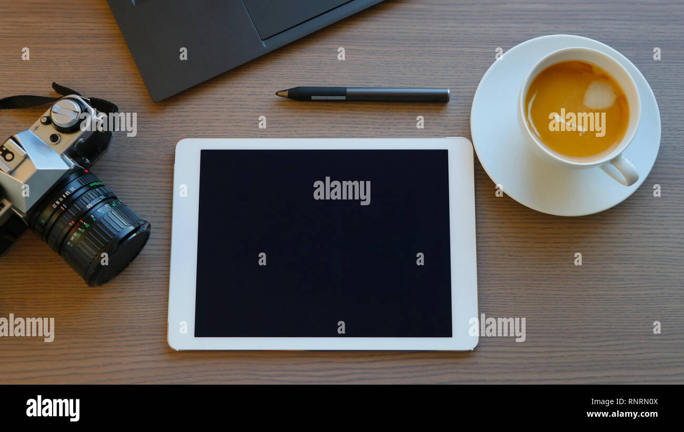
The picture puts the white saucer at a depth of 48 cm.
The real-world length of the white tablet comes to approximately 24 cm.
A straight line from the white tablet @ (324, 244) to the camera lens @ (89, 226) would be 17 cm long.
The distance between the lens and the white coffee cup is 45 cm.
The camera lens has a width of 6 cm.
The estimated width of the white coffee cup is 9 cm.
